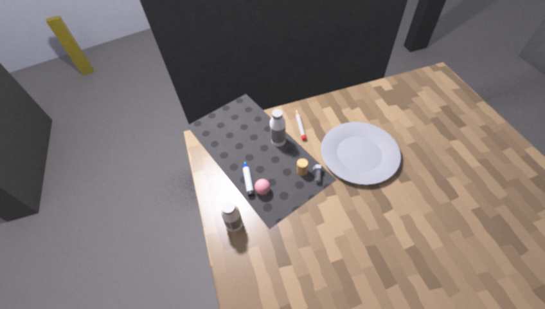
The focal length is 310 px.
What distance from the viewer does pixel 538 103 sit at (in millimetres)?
2130

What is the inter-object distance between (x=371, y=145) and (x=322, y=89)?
64.4 cm

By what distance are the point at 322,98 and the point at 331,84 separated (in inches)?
18.40

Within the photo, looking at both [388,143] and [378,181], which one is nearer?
[378,181]

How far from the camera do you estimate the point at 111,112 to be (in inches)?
89.45

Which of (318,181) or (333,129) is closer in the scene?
(318,181)

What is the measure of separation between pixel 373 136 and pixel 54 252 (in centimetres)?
174.7

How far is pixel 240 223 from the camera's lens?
785mm

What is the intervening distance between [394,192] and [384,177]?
1.79 inches

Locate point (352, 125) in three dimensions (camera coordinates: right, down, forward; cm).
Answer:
(25.3, -9.0, 97.2)

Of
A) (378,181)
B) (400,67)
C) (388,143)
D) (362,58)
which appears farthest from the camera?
(400,67)

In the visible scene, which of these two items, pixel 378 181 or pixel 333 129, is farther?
pixel 333 129

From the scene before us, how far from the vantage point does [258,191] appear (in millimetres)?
832

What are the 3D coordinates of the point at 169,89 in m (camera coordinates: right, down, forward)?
(-0.804, -0.503, 2.394)

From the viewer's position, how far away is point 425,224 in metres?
0.783

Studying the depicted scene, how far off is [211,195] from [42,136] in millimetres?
1839

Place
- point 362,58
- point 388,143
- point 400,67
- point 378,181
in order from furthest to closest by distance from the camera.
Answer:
point 400,67, point 362,58, point 388,143, point 378,181

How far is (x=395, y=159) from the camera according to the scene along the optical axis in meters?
0.888

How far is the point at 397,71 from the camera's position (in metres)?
2.398

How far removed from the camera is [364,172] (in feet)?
2.876

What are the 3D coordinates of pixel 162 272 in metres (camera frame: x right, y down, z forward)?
(-0.559, 0.601, 1.567)

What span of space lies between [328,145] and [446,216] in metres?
0.364

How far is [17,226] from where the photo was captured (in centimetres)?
175.8
